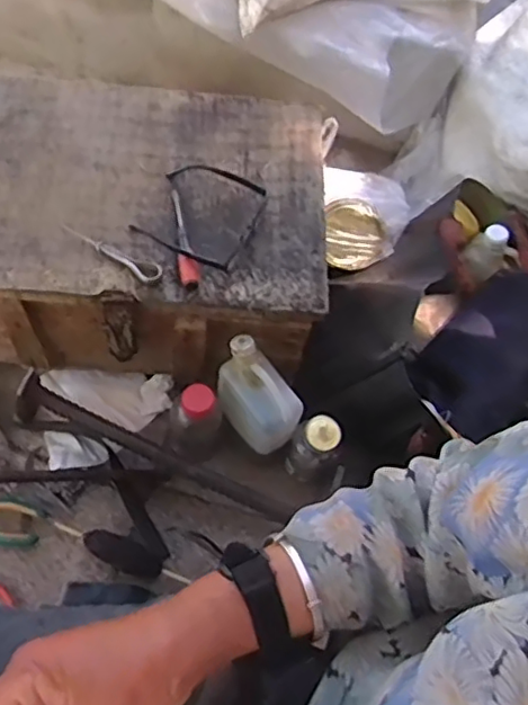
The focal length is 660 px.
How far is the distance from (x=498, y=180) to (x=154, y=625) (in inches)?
30.80

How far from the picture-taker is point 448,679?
28.3cm

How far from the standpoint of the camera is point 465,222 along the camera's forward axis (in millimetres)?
914

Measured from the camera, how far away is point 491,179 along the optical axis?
918mm

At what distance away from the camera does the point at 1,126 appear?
865mm

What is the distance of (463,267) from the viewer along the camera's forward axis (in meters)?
0.909

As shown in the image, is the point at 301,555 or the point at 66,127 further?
the point at 66,127

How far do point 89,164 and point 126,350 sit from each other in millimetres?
248

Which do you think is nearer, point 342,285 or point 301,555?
point 301,555

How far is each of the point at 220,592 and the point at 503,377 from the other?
527mm

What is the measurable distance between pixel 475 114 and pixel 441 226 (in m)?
0.195

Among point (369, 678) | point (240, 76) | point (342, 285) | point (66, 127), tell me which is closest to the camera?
point (369, 678)

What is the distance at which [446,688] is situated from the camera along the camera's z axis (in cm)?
28.2

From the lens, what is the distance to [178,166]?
0.876 metres

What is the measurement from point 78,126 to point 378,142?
1.719 ft

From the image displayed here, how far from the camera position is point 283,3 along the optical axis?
3.160 ft

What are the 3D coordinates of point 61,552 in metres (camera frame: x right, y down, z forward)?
(-0.256, 0.252, 0.845)

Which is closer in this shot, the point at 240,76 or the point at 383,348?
the point at 383,348

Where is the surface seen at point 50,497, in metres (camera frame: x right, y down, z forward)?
(-0.278, 0.188, 0.867)

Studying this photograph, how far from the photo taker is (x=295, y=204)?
855 millimetres

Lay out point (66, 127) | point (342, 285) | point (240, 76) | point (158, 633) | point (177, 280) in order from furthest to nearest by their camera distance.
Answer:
point (240, 76)
point (342, 285)
point (66, 127)
point (177, 280)
point (158, 633)

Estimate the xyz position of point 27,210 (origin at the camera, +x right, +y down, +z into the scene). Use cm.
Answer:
(-29.4, -17.7, 81.4)

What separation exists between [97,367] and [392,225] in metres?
0.465
